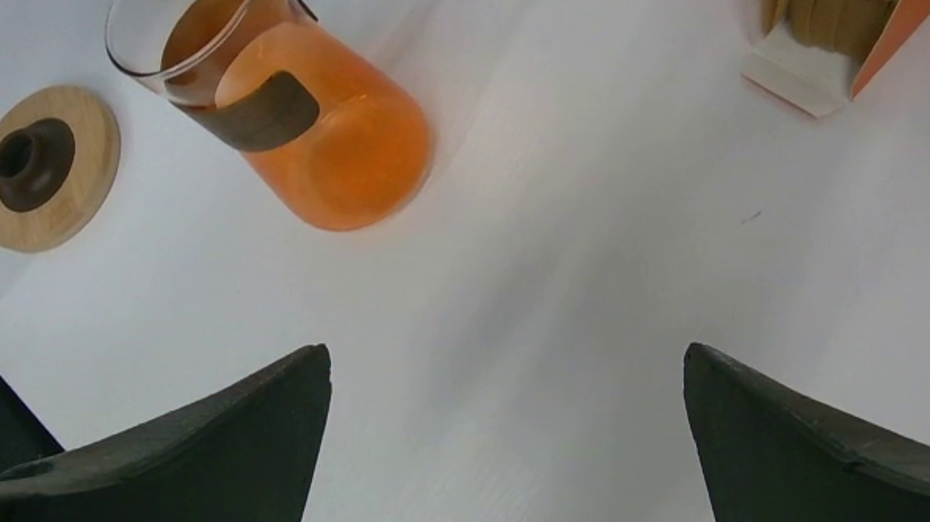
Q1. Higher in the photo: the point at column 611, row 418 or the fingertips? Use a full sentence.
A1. In the photo, the fingertips appear higher than the point at column 611, row 418.

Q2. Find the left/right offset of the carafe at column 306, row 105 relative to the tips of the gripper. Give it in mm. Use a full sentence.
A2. To be in line with the carafe at column 306, row 105, the fingertips should slide 84 mm to the left.

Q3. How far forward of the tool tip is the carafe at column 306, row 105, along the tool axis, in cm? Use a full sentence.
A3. The approach depth from the fingertips to the carafe at column 306, row 105 is about 14.1 cm.

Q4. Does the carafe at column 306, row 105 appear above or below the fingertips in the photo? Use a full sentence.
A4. The carafe at column 306, row 105 appears above the fingertips in the photo.

